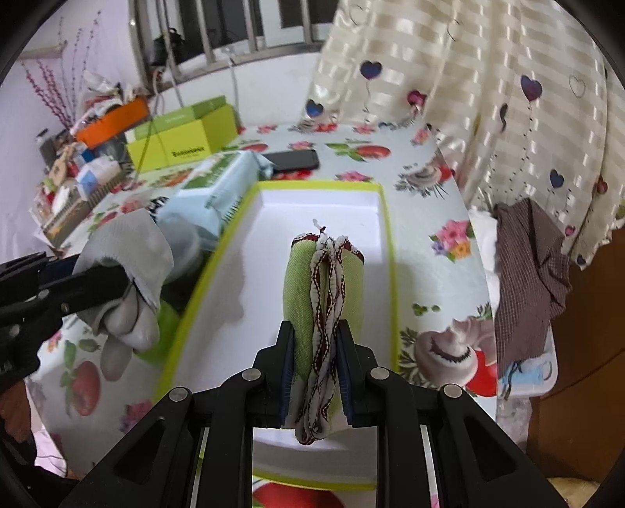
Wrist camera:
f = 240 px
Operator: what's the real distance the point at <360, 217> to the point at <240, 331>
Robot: 7.0 inches
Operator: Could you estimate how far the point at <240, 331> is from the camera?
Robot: 7.4 inches
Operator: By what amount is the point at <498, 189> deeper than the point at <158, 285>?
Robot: 14.5 inches
